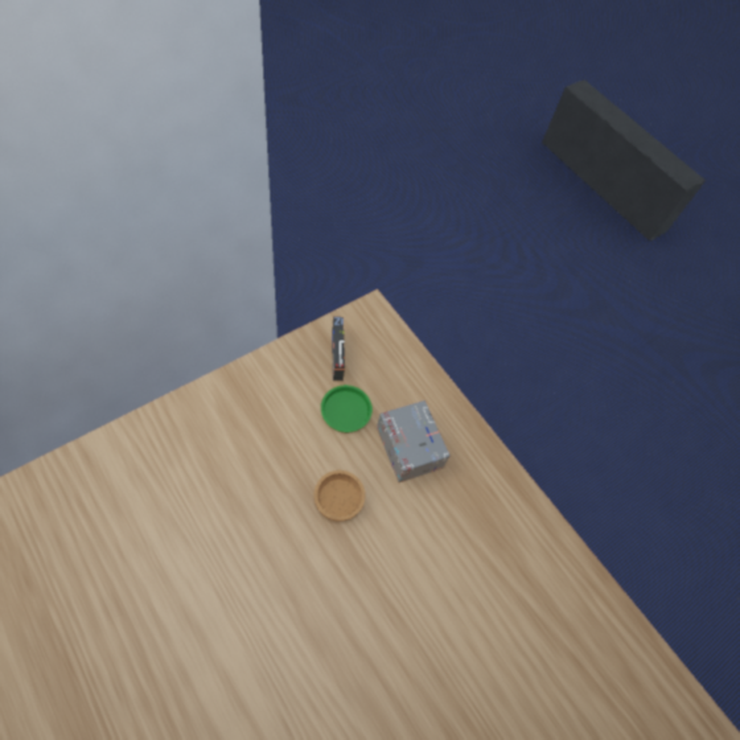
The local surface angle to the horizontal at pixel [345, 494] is 0°.
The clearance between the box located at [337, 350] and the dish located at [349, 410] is 1.1 centimetres.
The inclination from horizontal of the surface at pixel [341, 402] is 0°.
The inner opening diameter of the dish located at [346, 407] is 6.4 centimetres.
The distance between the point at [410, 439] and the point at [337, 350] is 16.0 centimetres.
